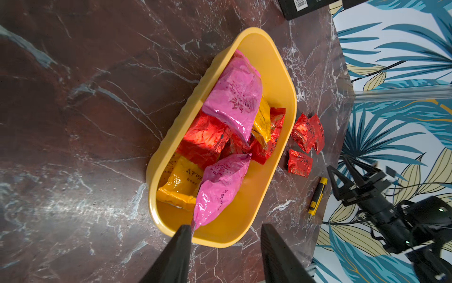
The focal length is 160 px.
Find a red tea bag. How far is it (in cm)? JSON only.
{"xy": [300, 161], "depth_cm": 39.9}
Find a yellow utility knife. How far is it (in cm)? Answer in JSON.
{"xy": [320, 187], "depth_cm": 54.8}
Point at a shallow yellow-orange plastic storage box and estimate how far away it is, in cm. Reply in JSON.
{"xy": [220, 234], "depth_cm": 20.7}
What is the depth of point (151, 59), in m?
0.180
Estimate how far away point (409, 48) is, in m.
0.503
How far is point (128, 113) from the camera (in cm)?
17.2
